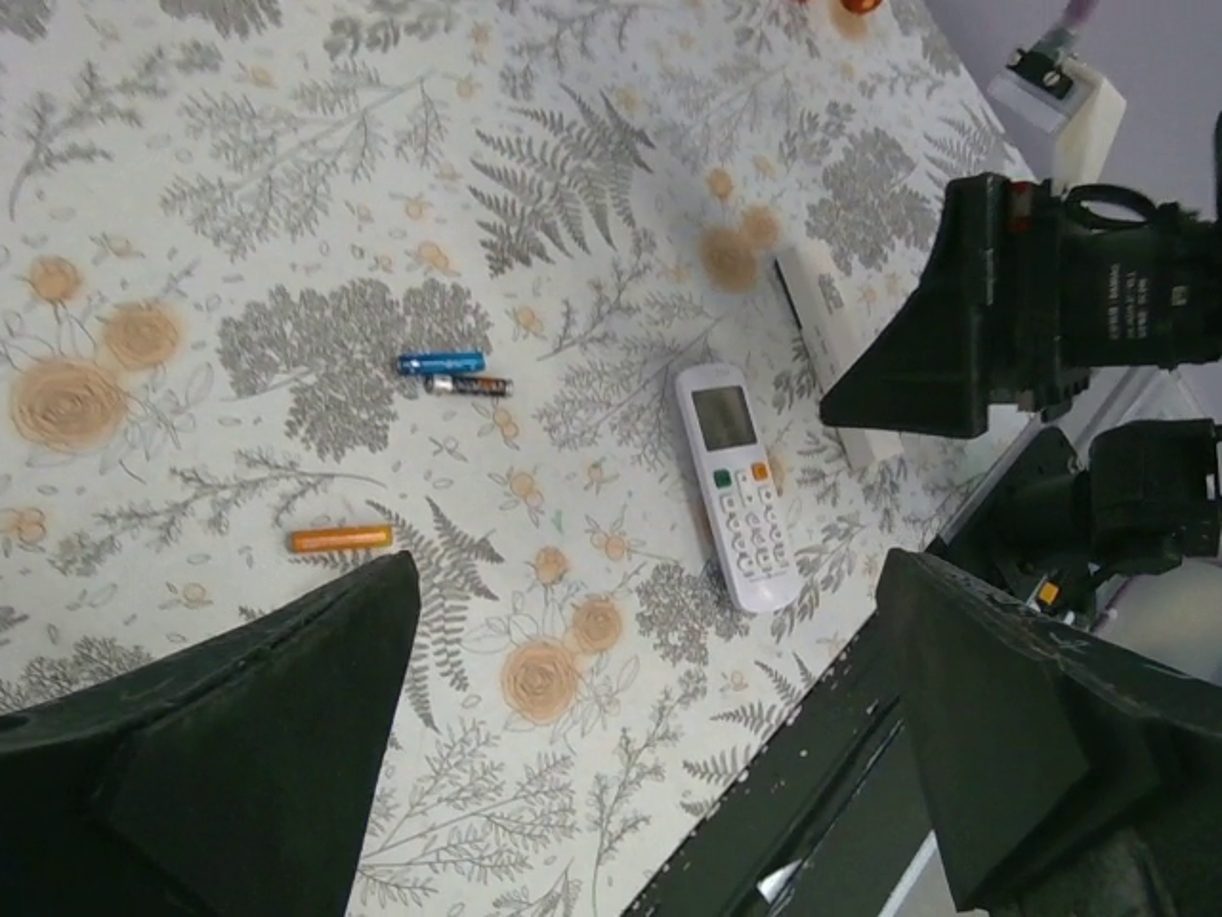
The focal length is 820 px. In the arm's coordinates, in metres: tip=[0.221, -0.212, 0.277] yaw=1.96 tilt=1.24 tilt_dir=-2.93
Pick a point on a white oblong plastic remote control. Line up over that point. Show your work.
White oblong plastic remote control: pixel (711, 392)
Going straight down, the gripper lands at: (375, 671)
Gap right in the image ≈ 0.165 m
Gap up in the image ≈ 0.163 m
Image right, in the arm's axes = (cos(yaw), sin(yaw)) = (cos(1.96), sin(1.96)) = (-0.379, 0.925)
Image up, in the arm's axes = (-sin(yaw), cos(yaw)) = (-0.925, -0.379)
Move = gap right × image right + gap up × image up = 0.165 × (-0.379, 0.925) + 0.163 × (-0.925, -0.379) = (-0.213, 0.091) m
Goal = tip + move = (0.221, -0.212) + (-0.213, 0.091) = (0.008, -0.121) m
Length of the move = √((-0.213)² + 0.091²) = 0.232 m
Lined up already (within 0.02 m)? 0.232 ≥ 0.02, so no
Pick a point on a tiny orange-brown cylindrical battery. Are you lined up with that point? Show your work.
Tiny orange-brown cylindrical battery: pixel (369, 535)
Going straight down, the gripper lands at: (375, 671)
Gap right in the image ≈ -0.010 m
Gap up in the image ≈ 0.059 m
Image right, in the arm's axes = (cos(yaw), sin(yaw)) = (cos(1.96), sin(1.96)) = (-0.379, 0.925)
Image up, in the arm's axes = (-sin(yaw), cos(yaw)) = (-0.925, -0.379)
Move = gap right × image right + gap up × image up = -0.010 × (-0.379, 0.925) + 0.059 × (-0.925, -0.379) = (-0.051, -0.032) m
Goal = tip + move = (0.221, -0.212) + (-0.051, -0.032) = (0.170, -0.244) m
Length of the move = √((-0.051)² + (-0.032)²) = 0.060 m
Lined up (within 0.02 m)? 0.060 ≥ 0.02, so no
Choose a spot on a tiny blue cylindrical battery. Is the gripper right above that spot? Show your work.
Tiny blue cylindrical battery: pixel (419, 363)
Going straight down, the gripper lands at: (375, 671)
Gap right in the image ≈ 0.002 m
Gap up in the image ≈ 0.147 m
Image right, in the arm's axes = (cos(yaw), sin(yaw)) = (cos(1.96), sin(1.96)) = (-0.379, 0.925)
Image up, in the arm's axes = (-sin(yaw), cos(yaw)) = (-0.925, -0.379)
Move = gap right × image right + gap up × image up = 0.002 × (-0.379, 0.925) + 0.147 × (-0.925, -0.379) = (-0.137, -0.054) m
Goal = tip + move = (0.221, -0.212) + (-0.137, -0.054) = (0.084, -0.266) m
Length of the move = √((-0.137)² + (-0.054)²) = 0.147 m
Lined up (within 0.02 m)? 0.147 ≥ 0.02, so no
